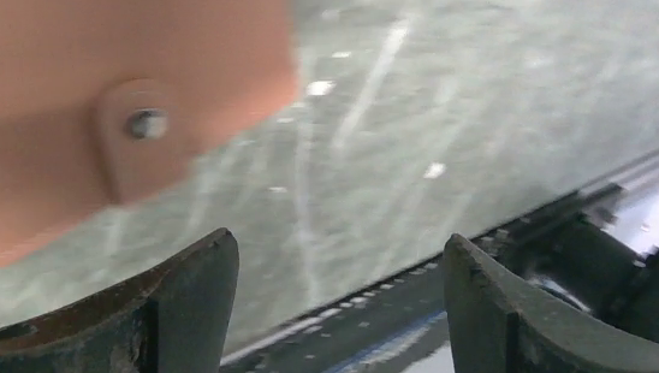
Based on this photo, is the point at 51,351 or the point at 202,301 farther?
the point at 202,301

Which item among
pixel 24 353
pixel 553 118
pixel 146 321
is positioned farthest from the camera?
pixel 553 118

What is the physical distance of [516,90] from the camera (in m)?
0.294

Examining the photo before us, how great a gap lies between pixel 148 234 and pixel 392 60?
0.120m

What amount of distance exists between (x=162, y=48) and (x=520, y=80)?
21.7 cm

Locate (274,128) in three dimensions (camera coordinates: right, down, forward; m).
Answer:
(-0.021, -0.023, 0.202)

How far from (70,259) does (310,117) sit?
10.0cm

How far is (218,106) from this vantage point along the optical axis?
15.7cm

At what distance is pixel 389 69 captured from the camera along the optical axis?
222mm

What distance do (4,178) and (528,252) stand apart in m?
0.383

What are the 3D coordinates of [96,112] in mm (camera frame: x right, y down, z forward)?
(-59, -19, 134)

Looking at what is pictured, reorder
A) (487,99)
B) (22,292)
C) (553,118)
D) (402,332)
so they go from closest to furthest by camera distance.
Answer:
(22,292) → (487,99) → (553,118) → (402,332)

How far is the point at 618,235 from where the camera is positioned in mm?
607

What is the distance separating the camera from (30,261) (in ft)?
0.565

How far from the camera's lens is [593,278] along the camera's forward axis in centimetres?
40.9

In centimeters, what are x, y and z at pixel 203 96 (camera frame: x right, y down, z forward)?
(-3.6, -2.6, 15.2)

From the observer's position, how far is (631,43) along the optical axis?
1.165 feet

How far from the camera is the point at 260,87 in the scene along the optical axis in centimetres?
16.4

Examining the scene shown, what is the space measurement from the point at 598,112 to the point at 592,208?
119mm

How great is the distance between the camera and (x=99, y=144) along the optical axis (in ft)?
0.458

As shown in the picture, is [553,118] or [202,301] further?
[553,118]

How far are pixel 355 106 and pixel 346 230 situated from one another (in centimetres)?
7.3
